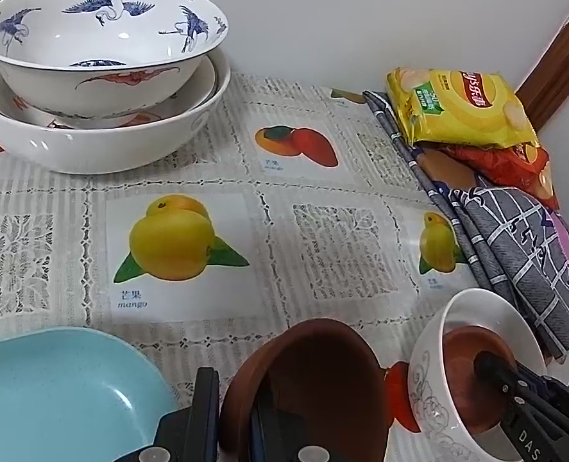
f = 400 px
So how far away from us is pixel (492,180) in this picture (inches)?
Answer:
~18.5 inches.
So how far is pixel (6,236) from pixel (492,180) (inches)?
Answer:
~20.8 inches.
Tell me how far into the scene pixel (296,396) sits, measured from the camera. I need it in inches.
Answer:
~5.1 inches.
